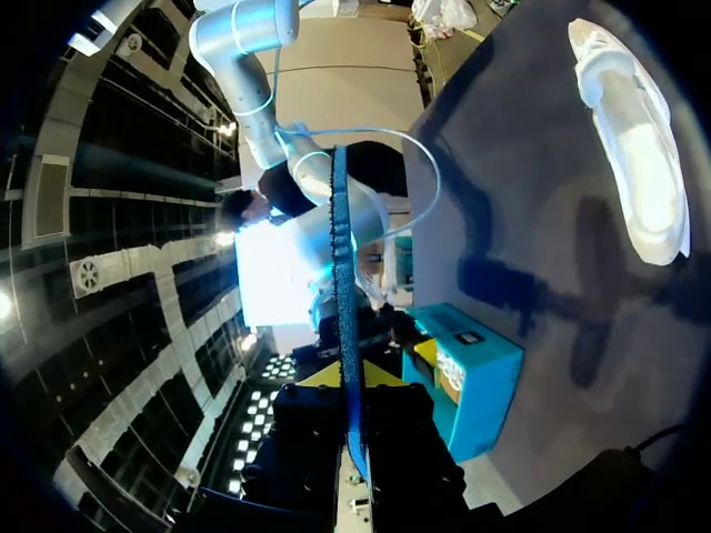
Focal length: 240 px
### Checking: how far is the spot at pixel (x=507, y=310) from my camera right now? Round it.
~40 centimeters

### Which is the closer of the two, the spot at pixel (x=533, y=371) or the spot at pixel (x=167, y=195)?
the spot at pixel (x=533, y=371)

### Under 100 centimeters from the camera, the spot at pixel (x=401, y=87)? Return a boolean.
false

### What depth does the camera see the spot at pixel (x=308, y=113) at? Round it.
~177 centimeters

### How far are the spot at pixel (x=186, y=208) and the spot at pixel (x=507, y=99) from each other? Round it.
~554 centimeters

